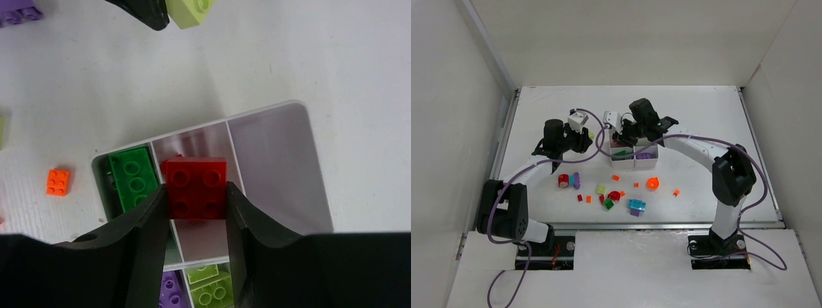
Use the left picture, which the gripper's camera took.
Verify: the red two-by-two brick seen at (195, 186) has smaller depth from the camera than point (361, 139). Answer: Yes
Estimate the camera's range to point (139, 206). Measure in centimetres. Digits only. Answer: 10.7
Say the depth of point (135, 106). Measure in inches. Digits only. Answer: 10.3
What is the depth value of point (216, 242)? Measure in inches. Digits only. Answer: 7.9
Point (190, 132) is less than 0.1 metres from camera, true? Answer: No
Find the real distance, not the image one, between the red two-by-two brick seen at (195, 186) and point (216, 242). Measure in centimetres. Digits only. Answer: 8.8
